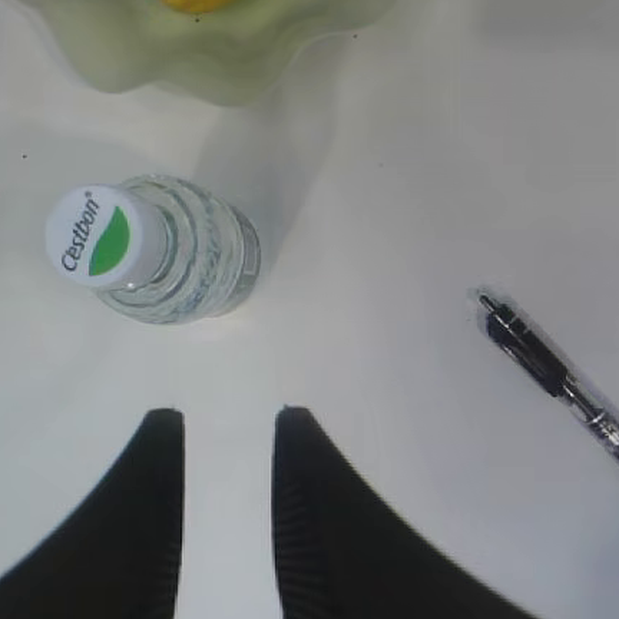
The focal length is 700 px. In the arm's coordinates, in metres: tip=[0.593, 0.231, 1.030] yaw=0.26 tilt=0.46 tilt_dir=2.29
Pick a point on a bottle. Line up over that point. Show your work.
Bottle: at (164, 251)
Where the gripper would land: (324, 354)
Error right in the image ≈ -0.039 m
Error up in the image ≈ 0.043 m
Image right, in the arm's axes = (cos(yaw), sin(yaw)) = (cos(0.26), sin(0.26)) = (0.966, 0.257)
Image up, in the arm's axes = (-sin(yaw), cos(yaw)) = (-0.257, 0.966)
Move = error right × image right + error up × image up = -0.039 × (0.966, 0.257) + 0.043 × (-0.257, 0.966) = (-0.049, 0.032) m
Goal = tip + move = (0.593, 0.231) + (-0.049, 0.032) = (0.544, 0.263) m
Length of the move = √((-0.049)² + 0.032²) = 0.059 m
Already lined up (within 0.02 m)? 0.059 ≥ 0.02, so no
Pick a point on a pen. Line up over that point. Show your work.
Pen: at (507, 330)
Where the gripper would land: (324, 354)
Error right in the image ≈ 0.088 m
Error up in the image ≈ 0.015 m
Image right, in the arm's axes = (cos(yaw), sin(yaw)) = (cos(0.26), sin(0.26)) = (0.966, 0.257)
Image up, in the arm's axes = (-sin(yaw), cos(yaw)) = (-0.257, 0.966)
Move = error right × image right + error up × image up = 0.088 × (0.966, 0.257) + 0.015 × (-0.257, 0.966) = (0.081, 0.037) m
Goal = tip + move = (0.593, 0.231) + (0.081, 0.037) = (0.674, 0.268) m
Length of the move = √(0.081² + 0.037²) = 0.089 m
Already lined up (within 0.02 m)? 0.089 ≥ 0.02, so no
